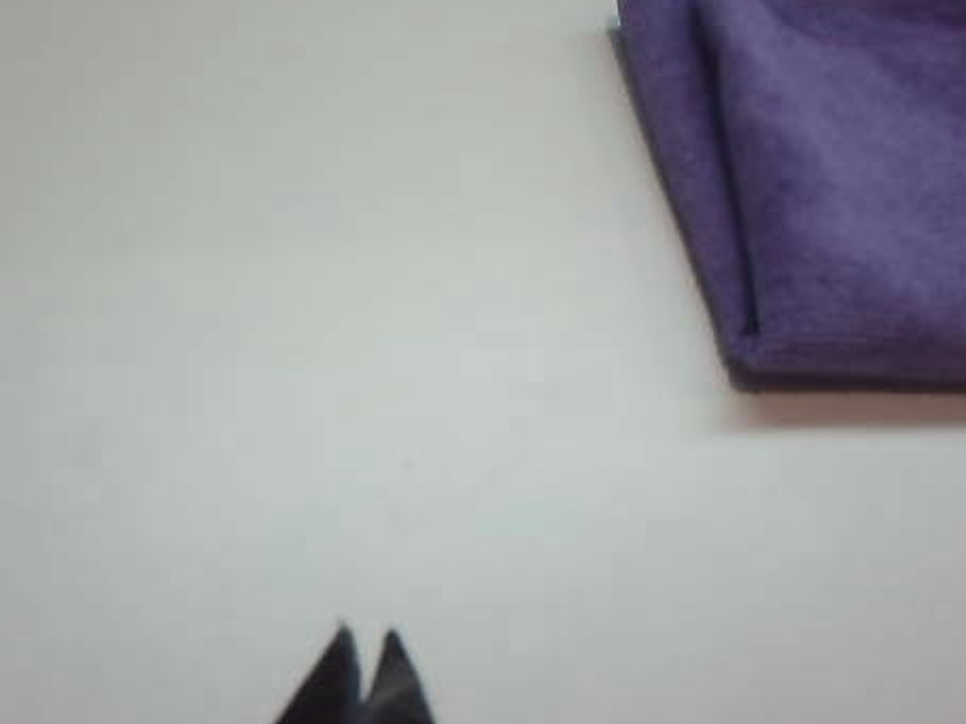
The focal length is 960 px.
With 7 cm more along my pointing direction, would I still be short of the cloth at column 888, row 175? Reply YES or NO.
YES
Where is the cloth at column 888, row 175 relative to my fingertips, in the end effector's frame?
0.124 m to the right, then 0.023 m down, then 0.181 m forward.
